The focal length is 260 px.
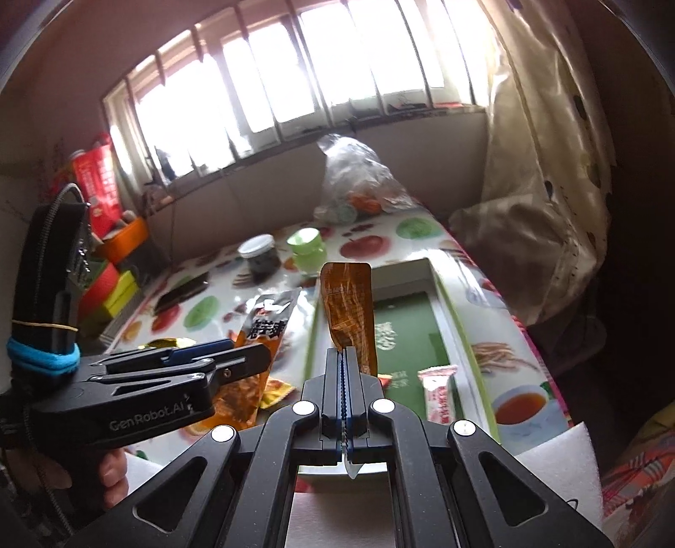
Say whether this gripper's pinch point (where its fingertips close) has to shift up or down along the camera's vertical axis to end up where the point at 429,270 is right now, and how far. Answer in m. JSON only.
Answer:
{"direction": "up", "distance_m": 0.058}

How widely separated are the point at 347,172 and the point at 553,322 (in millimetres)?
605

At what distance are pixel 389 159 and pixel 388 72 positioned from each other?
26.7cm

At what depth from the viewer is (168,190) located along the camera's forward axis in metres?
0.68

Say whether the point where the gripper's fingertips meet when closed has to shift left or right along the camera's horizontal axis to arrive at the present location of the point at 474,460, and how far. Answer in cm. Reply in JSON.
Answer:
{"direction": "right", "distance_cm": 3.5}

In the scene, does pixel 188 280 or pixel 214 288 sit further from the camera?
pixel 188 280

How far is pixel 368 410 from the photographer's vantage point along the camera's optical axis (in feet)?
0.26

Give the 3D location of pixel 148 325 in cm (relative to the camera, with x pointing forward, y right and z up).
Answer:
(47.0, -42.3, -8.7)

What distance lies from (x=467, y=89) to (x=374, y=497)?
2.878 feet

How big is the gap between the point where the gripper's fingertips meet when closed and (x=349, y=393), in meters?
0.04

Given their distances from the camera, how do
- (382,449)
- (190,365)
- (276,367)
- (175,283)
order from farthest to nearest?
(175,283) > (276,367) > (190,365) > (382,449)

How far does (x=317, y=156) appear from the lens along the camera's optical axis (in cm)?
62.0

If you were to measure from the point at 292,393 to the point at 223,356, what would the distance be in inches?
5.36

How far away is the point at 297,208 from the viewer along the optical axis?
0.69 meters

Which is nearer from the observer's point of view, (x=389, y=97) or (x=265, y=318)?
(x=265, y=318)

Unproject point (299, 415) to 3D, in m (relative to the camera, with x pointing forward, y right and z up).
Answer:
(0.074, -0.012, -0.040)

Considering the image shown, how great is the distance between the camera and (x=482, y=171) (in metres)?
0.60

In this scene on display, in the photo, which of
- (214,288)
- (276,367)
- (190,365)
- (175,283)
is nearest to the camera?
(190,365)

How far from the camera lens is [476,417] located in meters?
0.17

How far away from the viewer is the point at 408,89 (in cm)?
54.5

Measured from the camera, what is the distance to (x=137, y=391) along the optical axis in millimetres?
70

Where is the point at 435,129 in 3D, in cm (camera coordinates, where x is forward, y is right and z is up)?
(56.7, 26.5, 42.3)

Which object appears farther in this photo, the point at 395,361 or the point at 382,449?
the point at 395,361

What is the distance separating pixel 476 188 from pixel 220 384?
766mm

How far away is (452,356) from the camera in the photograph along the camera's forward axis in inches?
9.01

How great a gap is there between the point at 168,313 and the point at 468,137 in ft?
2.88

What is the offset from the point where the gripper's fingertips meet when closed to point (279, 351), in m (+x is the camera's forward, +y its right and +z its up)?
(0.180, -0.071, -0.044)
